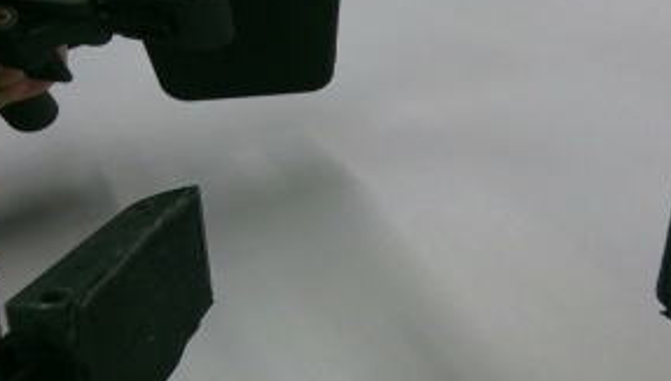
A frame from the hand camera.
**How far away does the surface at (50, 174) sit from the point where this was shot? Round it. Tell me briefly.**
The surface at (50, 174) sits 30 centimeters from the camera.

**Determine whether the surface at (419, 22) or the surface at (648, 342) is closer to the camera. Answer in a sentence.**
Looking at the surface at (419, 22) and the surface at (648, 342), what sits nearer the lens is the surface at (648, 342).

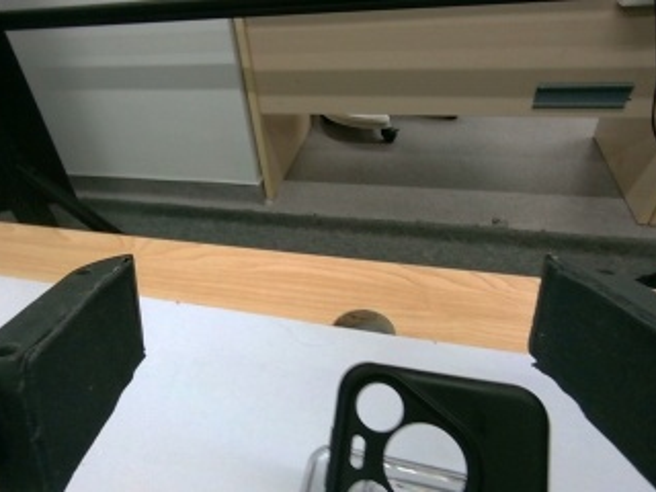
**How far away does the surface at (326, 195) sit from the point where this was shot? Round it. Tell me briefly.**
The surface at (326, 195) sits 161 centimeters from the camera.

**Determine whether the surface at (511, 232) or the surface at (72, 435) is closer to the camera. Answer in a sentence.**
Looking at the surface at (511, 232) and the surface at (72, 435), what sits nearer the lens is the surface at (72, 435).

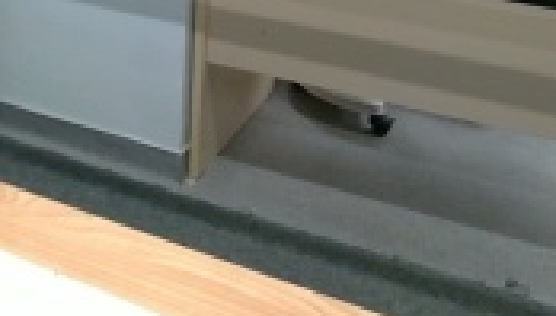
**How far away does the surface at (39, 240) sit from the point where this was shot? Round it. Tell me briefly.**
The surface at (39, 240) sits 55 centimeters from the camera.

